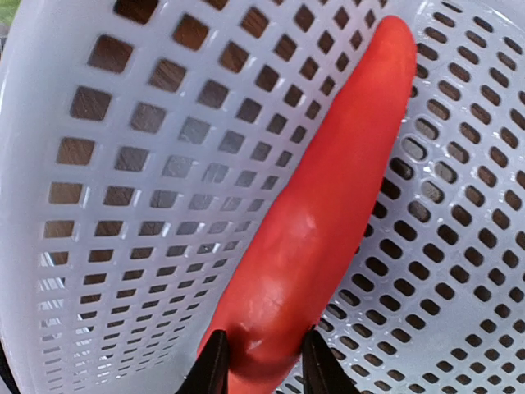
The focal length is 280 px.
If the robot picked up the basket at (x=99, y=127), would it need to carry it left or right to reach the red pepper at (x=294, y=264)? Right.
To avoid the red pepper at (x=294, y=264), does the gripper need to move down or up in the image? Down.
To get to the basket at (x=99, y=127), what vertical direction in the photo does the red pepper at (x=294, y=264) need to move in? Up.
